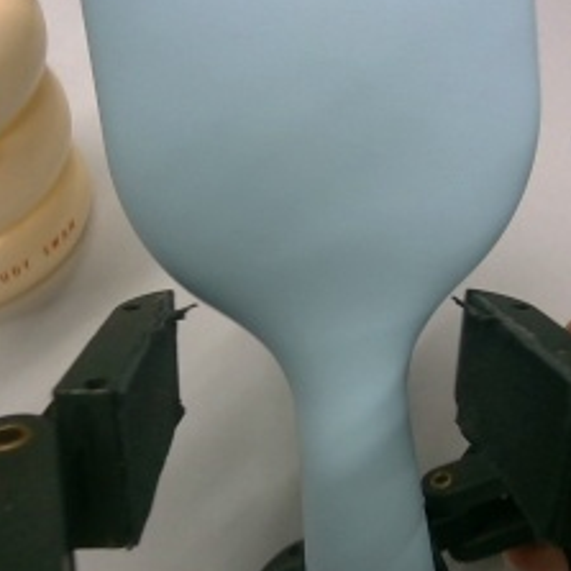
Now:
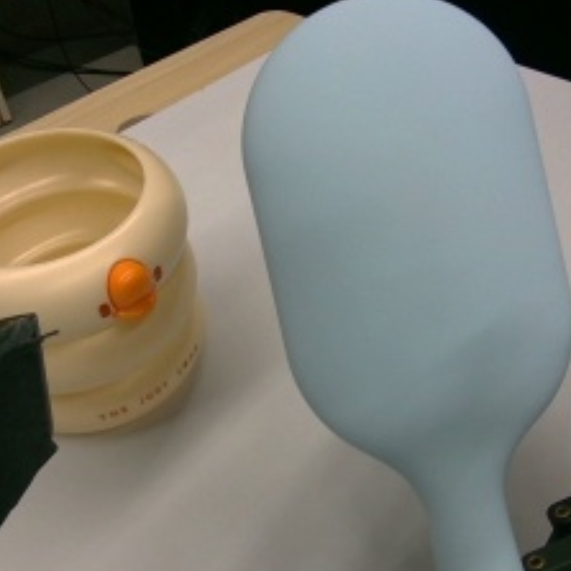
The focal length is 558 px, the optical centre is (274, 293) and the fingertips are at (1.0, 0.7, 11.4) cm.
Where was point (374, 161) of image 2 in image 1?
out of view
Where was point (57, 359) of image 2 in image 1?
out of view
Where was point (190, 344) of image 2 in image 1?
[63, 218]
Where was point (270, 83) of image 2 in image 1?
out of view
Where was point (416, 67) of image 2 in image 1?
out of view
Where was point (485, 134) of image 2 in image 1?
out of view
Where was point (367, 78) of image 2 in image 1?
out of view
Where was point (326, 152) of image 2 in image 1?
out of view
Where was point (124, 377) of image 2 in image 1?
out of view
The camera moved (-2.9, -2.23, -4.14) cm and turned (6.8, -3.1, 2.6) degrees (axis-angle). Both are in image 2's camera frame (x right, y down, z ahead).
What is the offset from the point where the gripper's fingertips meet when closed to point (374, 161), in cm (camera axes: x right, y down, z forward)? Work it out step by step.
Match in image 1: out of view, so can't triangulate
Depth by eye ≈ 13.2 cm
Right of the camera = (x - centre x) × depth / focal length = (374 - 274) × 13.2 / 558 = 2.4 cm
Down from the camera = (y - centre y) × depth / focal length = (161 - 293) × 13.2 / 558 = -3.1 cm
From the fingertips = (right, down, depth) - fingertips = (2.4, -3.1, 13.2) - (1.0, 0.7, 11.4) = (1.4, -3.8, 1.8) cm
Between the fingers? no
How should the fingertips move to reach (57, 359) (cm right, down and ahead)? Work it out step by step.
Match in image 1: out of view, so can't triangulate
Depth by eye ≈ 20.2 cm
Right of the camera = (x - centre x) × depth / focal length = (57 - 274) × 20.2 / 558 = -7.9 cm
Down from the camera = (y - centre y) × depth / focal length = (359 - 293) × 20.2 / 558 = 2.4 cm
From the fingertips = (right, down, depth) - fingertips = (-7.9, 2.4, 20.2) - (1.0, 0.7, 11.4) = (-8.9, 1.7, 8.8) cm
Between the fingers? no
